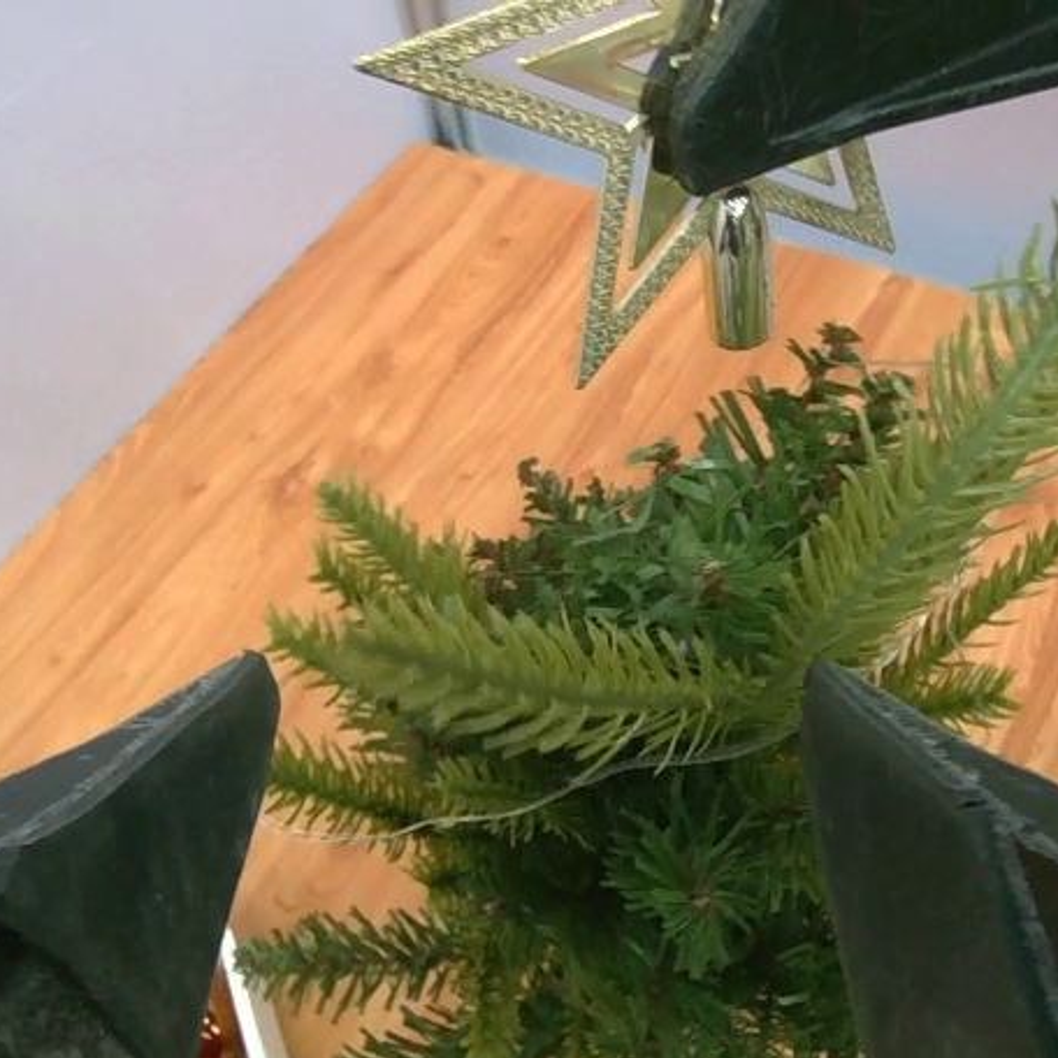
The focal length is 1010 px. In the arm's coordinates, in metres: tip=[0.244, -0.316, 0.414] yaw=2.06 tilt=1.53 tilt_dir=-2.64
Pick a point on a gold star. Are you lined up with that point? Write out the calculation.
Gold star: at (588, 63)
Spot straight below the gripper: (532, 683)
Gap right in the picture ≈ 0.017 m
Gap up in the picture ≈ 0.053 m
Picture right, in the arm's axes = (cos(yaw), sin(yaw)) = (cos(2.06), sin(2.06)) = (-0.470, 0.883)
Picture up, in the arm's axes = (-sin(yaw), cos(yaw)) = (-0.883, -0.470)
Move = gap right × picture right + gap up × picture up = 0.017 × (-0.470, 0.883) + 0.053 × (-0.883, -0.470) = (-0.055, -0.010) m
Target = tip + move = (0.244, -0.316) + (-0.055, -0.010) = (0.189, -0.326) m
Distance to move = √((-0.055)² + (-0.010)²) = 0.056 m
Lined up (within 0.02 m)? 0.056 ≥ 0.02, so no
